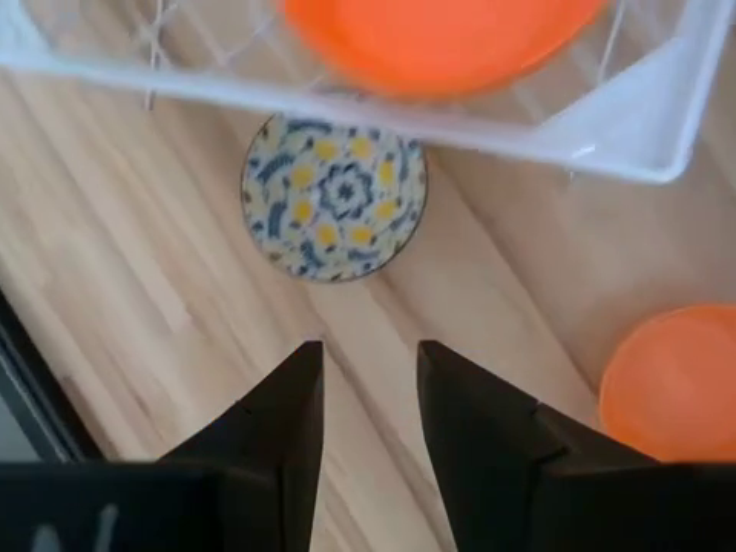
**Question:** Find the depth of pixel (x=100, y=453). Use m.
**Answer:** About 0.428 m.

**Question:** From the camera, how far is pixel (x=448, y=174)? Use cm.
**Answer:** About 35.4 cm.

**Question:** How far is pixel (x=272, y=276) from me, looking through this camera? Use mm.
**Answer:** About 385 mm.

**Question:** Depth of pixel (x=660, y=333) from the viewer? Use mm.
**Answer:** About 336 mm.

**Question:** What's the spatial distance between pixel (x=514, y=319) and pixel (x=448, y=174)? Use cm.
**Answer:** About 11.2 cm.

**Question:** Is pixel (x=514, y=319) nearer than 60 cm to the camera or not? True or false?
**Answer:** True.

